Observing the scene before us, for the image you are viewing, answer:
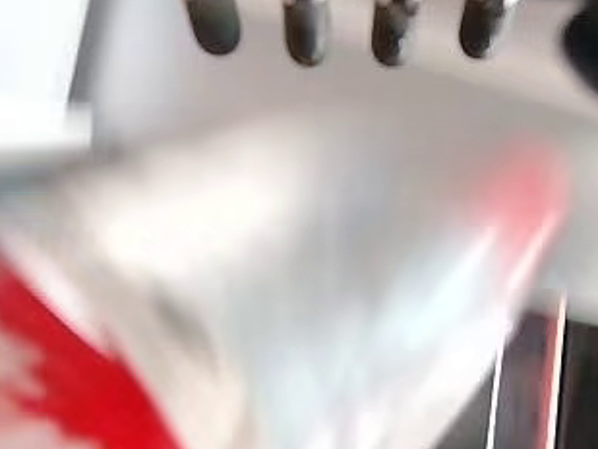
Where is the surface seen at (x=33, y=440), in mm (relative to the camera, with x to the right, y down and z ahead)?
(-44, 37, 109)

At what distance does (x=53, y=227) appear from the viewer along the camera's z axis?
15.4cm

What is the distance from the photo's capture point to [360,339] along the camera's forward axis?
0.573 feet

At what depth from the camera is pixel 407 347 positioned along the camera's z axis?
0.18 metres

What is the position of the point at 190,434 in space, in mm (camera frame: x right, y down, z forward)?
(-23, 46, 135)

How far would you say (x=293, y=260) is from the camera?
0.17 meters

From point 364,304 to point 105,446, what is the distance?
83 mm

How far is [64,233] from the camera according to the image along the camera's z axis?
0.505 ft

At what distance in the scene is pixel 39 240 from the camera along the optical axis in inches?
5.95

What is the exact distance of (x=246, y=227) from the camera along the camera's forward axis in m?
0.17

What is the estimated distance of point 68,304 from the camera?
140 millimetres

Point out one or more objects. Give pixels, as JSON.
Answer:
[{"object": "clear bottle", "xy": [297, 293]}]
